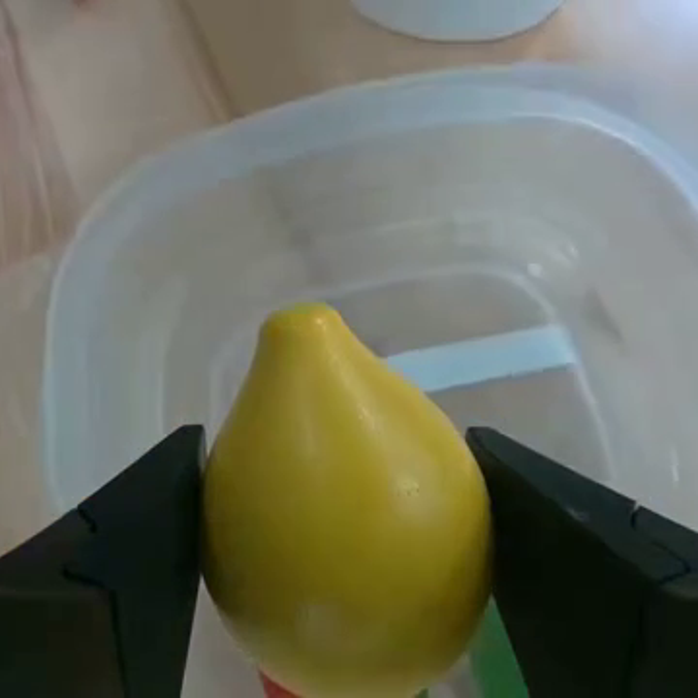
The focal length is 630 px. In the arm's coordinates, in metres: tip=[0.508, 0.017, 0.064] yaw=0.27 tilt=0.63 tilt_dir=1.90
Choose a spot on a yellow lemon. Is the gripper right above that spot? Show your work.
Yellow lemon: at (342, 514)
Spot straight below the gripper: (351, 455)
Gap right in the picture: about -0.003 m
Gap up in the picture: about -0.011 m
Picture right, in the arm's axes = (cos(yaw), sin(yaw)) = (cos(0.27), sin(0.27)) = (0.964, 0.267)
Picture up, in the arm's axes = (-sin(yaw), cos(yaw)) = (-0.267, 0.964)
Move = gap right * picture right + gap up * picture up = -0.003 * (0.964, 0.267) + (-0.011) * (-0.267, 0.964) = (0.000, -0.011) m
New position = tip + move = (0.508, 0.017) + (0.000, -0.011) = (0.508, 0.006) m
Distance to move = sqrt(0.000^2 + (-0.011)^2) = 0.011 m
Lined up (within 0.02 m)? 0.011 < 0.02, so yes
